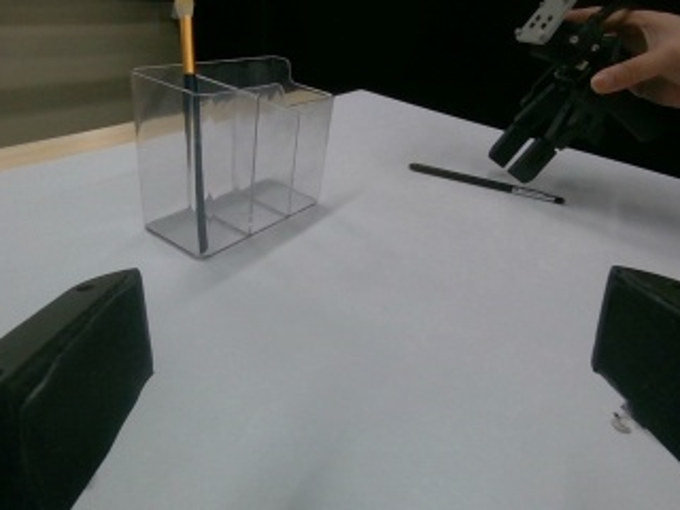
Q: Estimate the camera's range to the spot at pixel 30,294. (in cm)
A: 23.1 cm
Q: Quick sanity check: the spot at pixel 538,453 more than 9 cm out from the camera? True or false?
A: true
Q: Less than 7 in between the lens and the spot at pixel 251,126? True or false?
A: false
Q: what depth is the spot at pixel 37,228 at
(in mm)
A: 280 mm
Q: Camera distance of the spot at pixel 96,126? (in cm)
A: 153.5 cm
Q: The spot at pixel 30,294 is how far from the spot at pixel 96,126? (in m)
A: 1.538 m
